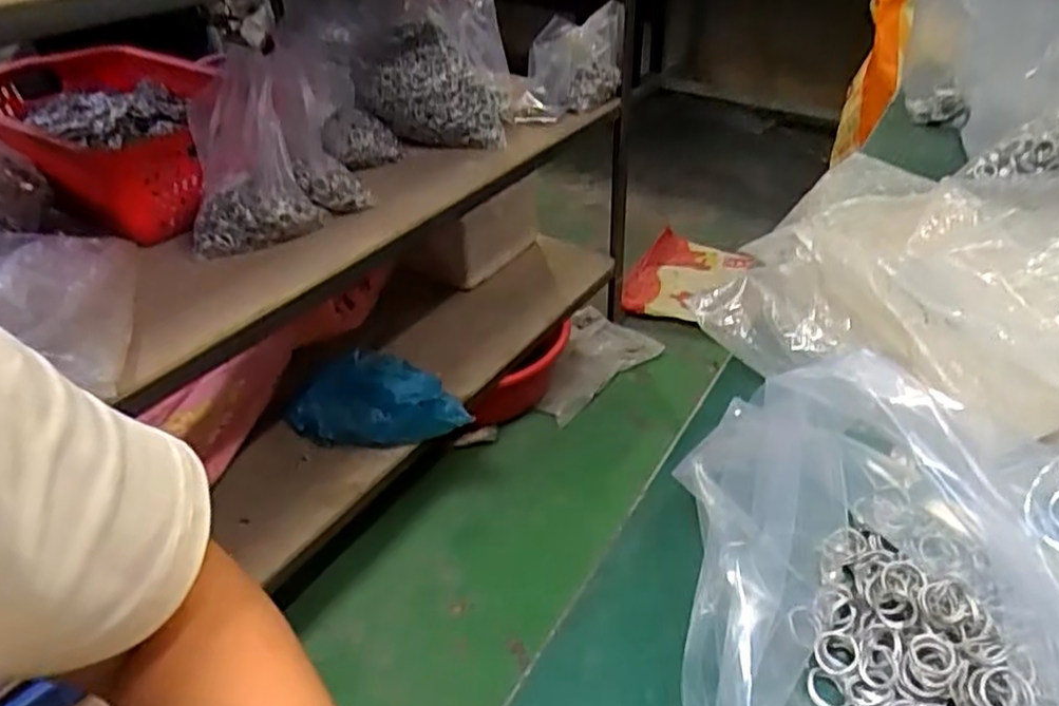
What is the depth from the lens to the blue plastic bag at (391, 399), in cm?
122.4
